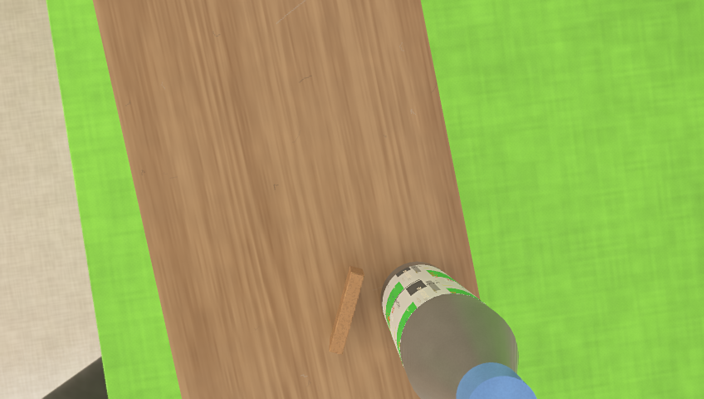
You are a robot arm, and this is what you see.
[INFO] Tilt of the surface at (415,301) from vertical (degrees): 0°
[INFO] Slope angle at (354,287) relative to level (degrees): 0°
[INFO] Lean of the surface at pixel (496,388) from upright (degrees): 90°
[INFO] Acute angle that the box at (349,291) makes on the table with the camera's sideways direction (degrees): 75°
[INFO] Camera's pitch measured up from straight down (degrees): 3°
